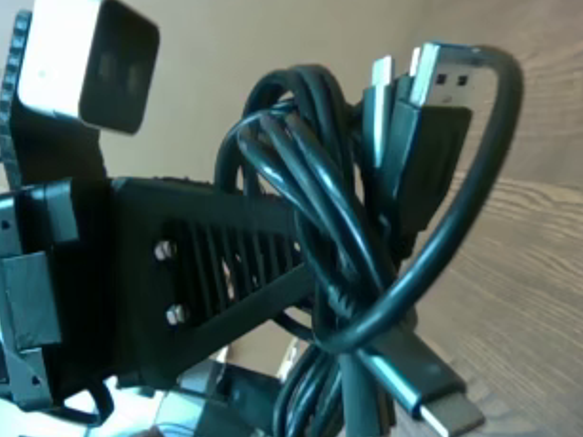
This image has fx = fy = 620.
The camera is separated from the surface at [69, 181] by 17.9 cm.
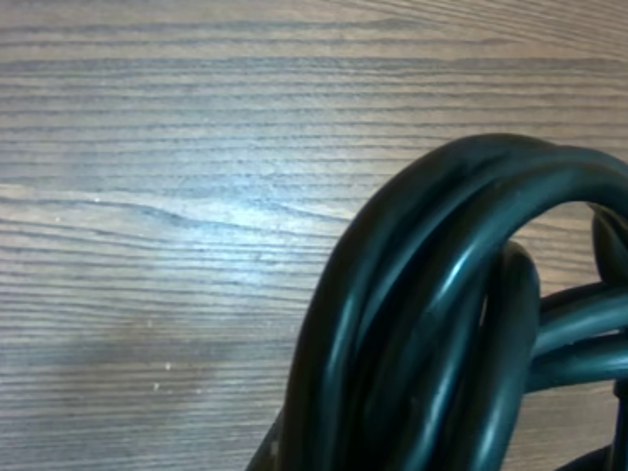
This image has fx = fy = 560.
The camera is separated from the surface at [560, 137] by 36.2 cm.
